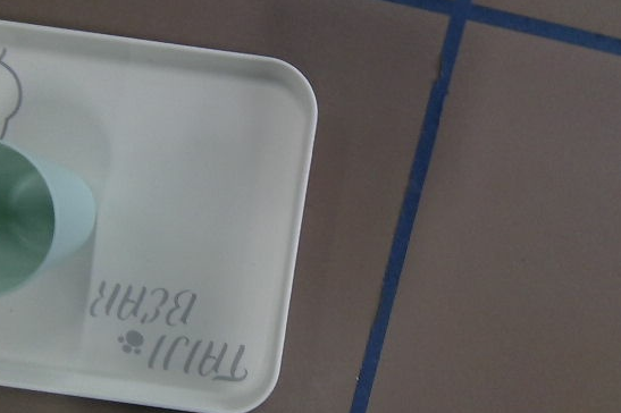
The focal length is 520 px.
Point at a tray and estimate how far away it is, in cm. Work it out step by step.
Pixel: (189, 140)
Edge pixels: (68, 394), (117, 38)
Size in the image = √((117 − 68)² + (394 − 38)²) = 359 px
Physical size ≈ 22.5 cm
Depth = focal length × physical size / size in the image = 520 × 22.5 / 359 = 32.6 cm
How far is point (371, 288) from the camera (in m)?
0.34
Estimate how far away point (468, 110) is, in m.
0.33
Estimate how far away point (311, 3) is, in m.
0.32
